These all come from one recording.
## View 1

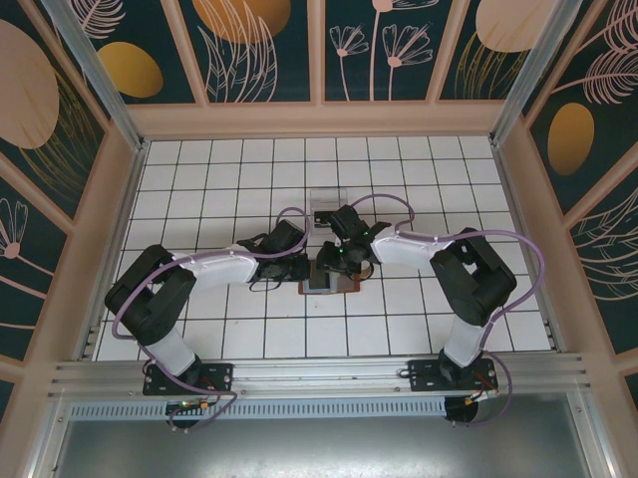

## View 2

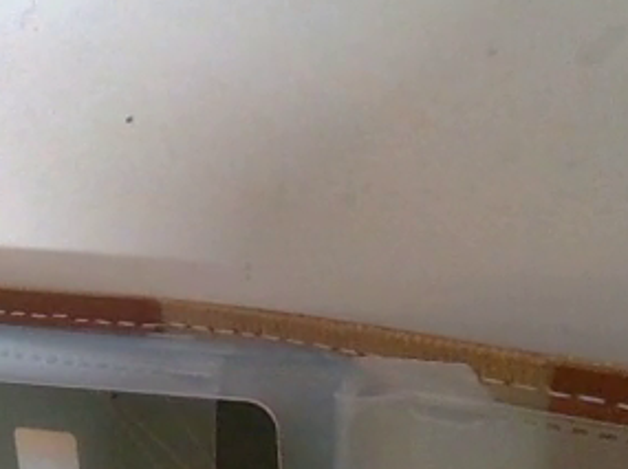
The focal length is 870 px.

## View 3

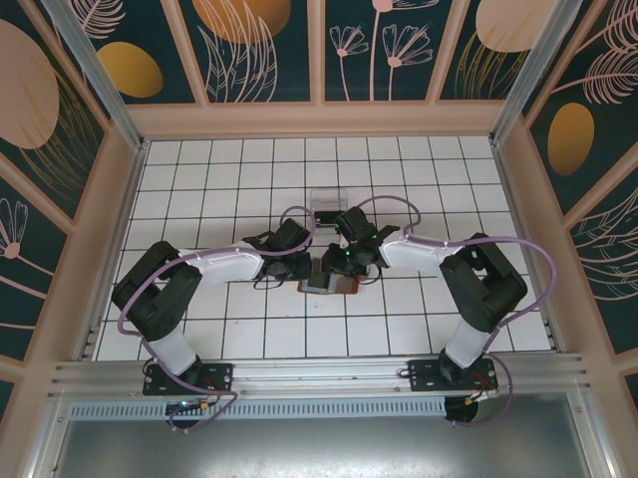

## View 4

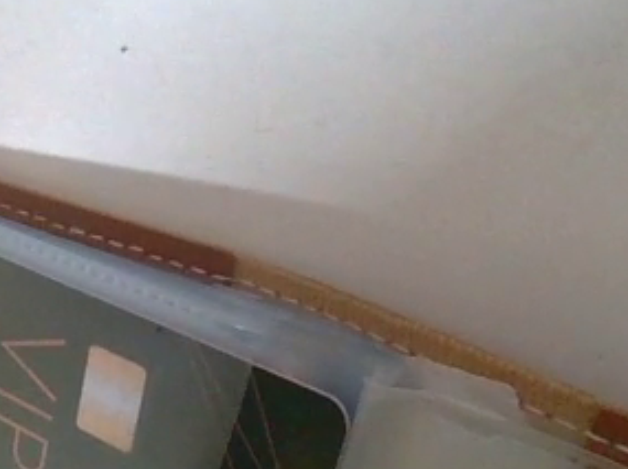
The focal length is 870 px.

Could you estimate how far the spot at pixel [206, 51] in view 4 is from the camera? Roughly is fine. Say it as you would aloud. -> Ten centimetres
